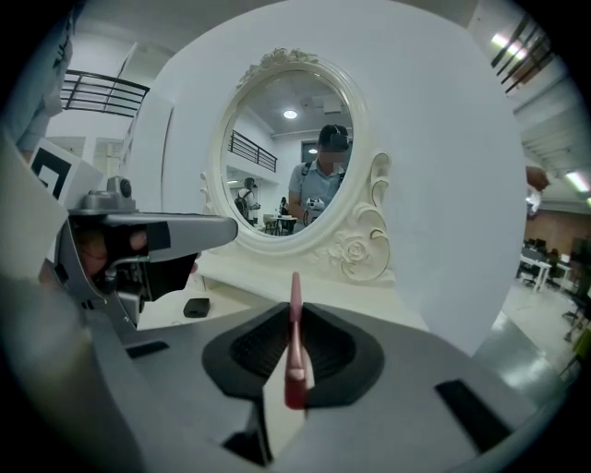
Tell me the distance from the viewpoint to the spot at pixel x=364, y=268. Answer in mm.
Roughly 311 mm
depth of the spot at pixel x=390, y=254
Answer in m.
Roughly 0.278 m
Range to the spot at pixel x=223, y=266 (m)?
Roughly 0.413 m
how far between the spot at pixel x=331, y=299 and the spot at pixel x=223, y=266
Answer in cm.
Roughly 34.0 cm
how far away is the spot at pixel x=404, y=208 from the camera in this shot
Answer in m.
Roughly 0.282 m
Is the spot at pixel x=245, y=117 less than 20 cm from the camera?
No
